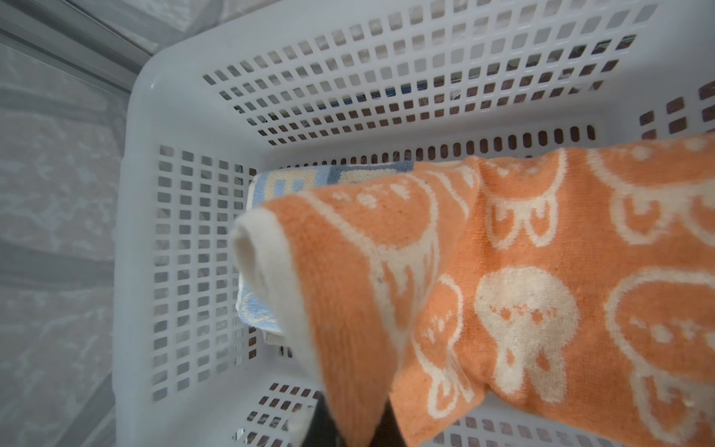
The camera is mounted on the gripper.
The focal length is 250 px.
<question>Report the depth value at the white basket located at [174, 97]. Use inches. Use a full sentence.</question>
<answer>Looking through the camera, the white basket located at [174, 97] is about 6.8 inches away.</answer>
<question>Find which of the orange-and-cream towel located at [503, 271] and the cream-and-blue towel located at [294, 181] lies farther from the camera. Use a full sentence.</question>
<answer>Ranking the orange-and-cream towel located at [503, 271] and the cream-and-blue towel located at [294, 181] by depth, the farther comes out as the cream-and-blue towel.</answer>
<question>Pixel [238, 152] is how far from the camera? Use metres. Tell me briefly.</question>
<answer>The depth of pixel [238, 152] is 0.222 metres.</answer>
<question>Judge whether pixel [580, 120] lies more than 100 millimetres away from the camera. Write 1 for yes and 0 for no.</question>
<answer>1</answer>
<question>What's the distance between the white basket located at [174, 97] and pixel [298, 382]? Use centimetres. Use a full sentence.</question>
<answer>In the real scene, the white basket located at [174, 97] and pixel [298, 382] are separated by 22.4 centimetres, point to point.</answer>
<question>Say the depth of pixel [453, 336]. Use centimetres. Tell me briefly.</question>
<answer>The camera sees pixel [453, 336] at a depth of 13.1 centimetres.</answer>
